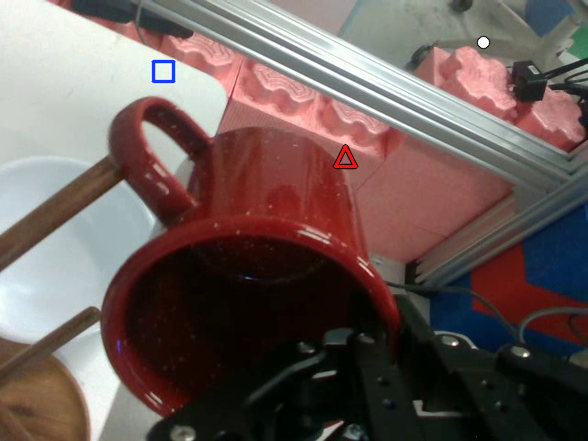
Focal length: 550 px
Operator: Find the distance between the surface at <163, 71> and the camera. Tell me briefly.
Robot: The depth is 0.60 m.
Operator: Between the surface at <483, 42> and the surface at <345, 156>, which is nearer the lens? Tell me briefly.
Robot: The surface at <345, 156> sits closer.
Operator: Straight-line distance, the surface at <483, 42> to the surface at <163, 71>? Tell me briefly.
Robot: Somewhere around 1.64 m.
